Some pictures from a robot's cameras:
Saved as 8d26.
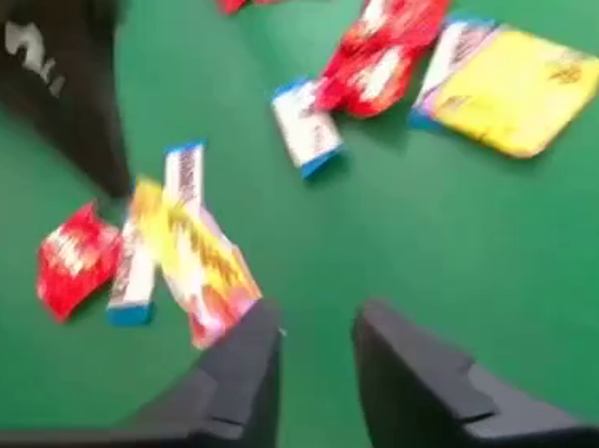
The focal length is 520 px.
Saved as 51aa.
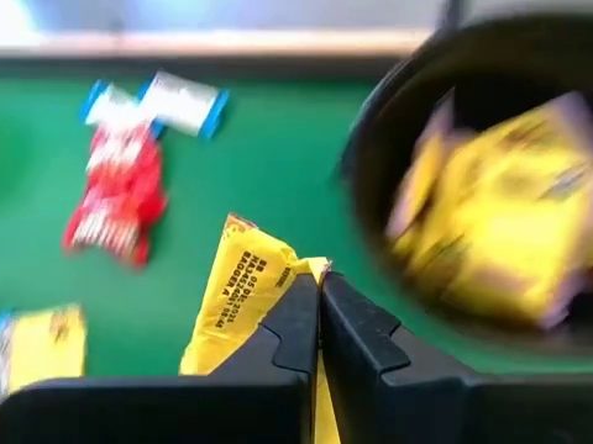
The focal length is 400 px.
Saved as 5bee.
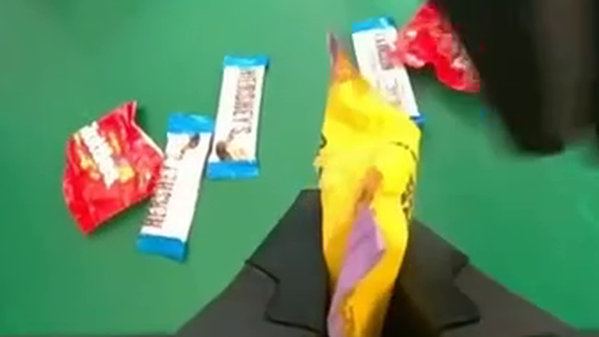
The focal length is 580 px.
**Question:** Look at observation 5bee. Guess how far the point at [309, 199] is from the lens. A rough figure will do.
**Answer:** ~10 cm.

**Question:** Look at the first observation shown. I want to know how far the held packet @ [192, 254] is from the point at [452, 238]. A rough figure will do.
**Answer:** ~15 cm.

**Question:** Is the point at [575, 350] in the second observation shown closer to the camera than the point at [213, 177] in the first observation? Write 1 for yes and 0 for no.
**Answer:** 1

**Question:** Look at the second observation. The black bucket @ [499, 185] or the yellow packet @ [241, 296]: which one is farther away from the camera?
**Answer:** The black bucket.

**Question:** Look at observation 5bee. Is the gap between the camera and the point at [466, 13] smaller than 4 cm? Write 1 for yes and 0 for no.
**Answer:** 0

